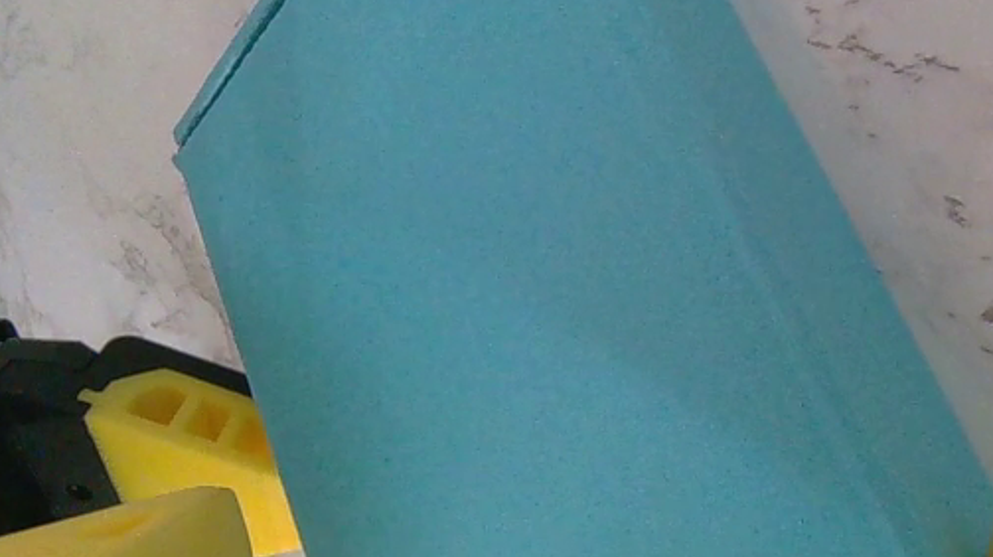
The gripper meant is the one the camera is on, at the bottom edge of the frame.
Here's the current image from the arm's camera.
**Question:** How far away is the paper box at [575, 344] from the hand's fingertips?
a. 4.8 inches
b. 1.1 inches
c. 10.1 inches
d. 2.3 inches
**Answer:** b. 1.1 inches

